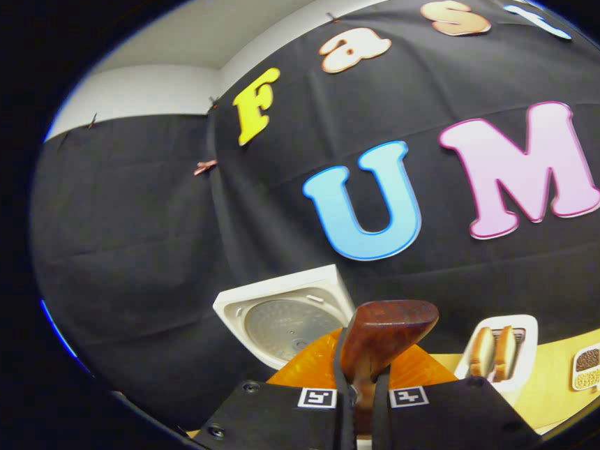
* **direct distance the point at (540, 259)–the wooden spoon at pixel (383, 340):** 21 inches
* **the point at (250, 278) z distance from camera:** 35 inches
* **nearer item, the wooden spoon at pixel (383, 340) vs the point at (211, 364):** The wooden spoon at pixel (383, 340)
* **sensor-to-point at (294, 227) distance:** 30 inches
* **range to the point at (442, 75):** 14 inches
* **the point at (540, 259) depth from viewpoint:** 11 inches
